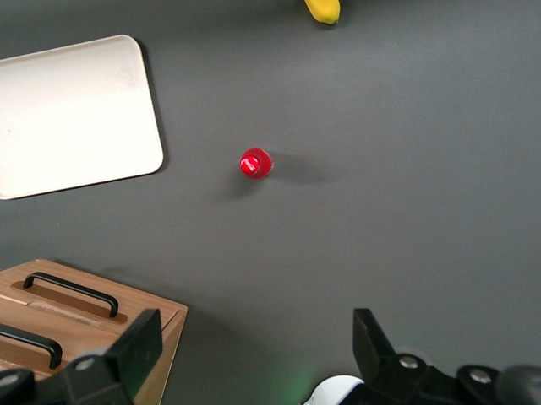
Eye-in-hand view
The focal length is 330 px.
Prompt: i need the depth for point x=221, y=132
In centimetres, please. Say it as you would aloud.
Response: Sixty-five centimetres

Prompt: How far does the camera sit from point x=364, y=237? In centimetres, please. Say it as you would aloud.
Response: Sixty-seven centimetres

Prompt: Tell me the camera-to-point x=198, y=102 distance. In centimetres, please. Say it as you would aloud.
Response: Sixty-four centimetres

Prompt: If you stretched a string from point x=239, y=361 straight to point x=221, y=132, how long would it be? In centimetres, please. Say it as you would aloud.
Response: Forty-nine centimetres

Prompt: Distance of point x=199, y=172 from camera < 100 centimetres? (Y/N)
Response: Y

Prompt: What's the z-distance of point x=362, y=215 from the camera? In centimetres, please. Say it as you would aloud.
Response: Sixty-six centimetres

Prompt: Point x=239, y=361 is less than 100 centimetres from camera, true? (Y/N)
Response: Y

